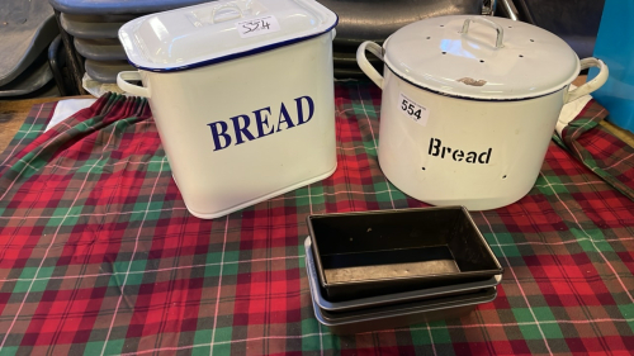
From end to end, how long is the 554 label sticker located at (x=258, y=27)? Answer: 5.9 cm
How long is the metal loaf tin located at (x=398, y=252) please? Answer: 25.8 cm
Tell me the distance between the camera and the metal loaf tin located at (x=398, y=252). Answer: 83.1 cm
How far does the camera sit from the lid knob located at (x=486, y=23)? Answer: 84.1 cm
